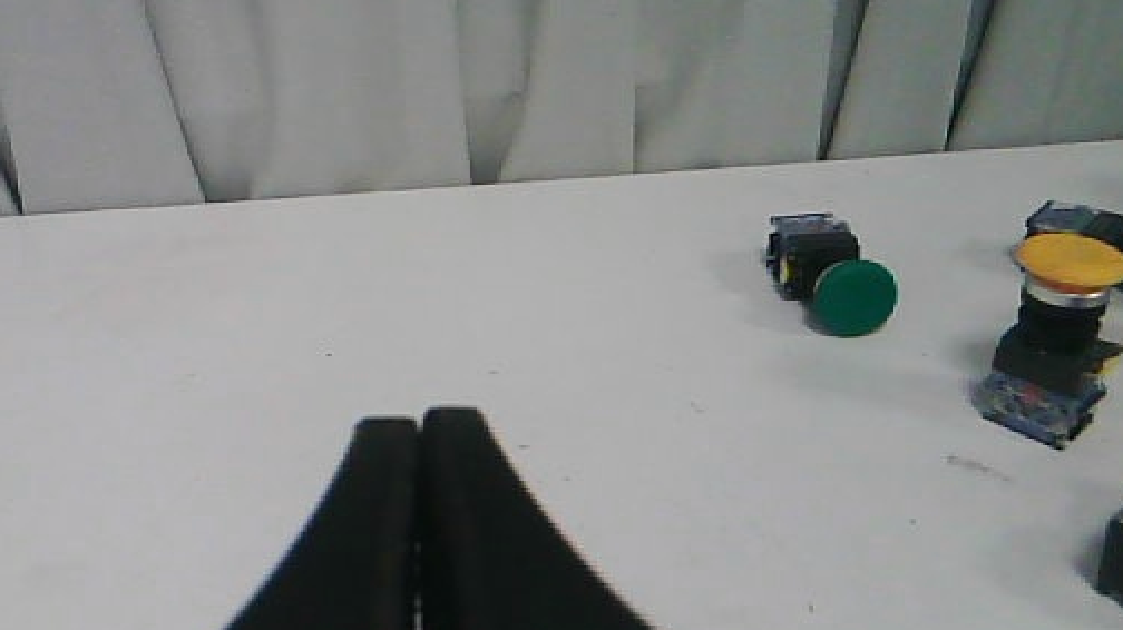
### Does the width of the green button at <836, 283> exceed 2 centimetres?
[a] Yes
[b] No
[a] Yes

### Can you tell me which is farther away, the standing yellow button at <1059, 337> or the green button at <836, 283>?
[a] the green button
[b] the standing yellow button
[a] the green button

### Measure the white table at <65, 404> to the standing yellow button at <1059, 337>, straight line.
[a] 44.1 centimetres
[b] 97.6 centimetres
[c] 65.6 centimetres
[a] 44.1 centimetres

